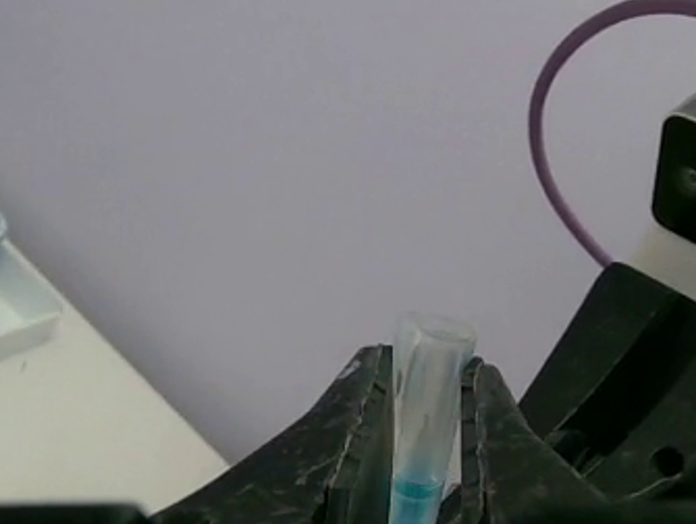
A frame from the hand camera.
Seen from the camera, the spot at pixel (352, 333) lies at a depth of 84.3 centimeters.
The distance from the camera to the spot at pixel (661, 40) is 72.6 centimeters.
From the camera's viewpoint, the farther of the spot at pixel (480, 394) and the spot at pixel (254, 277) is the spot at pixel (254, 277).
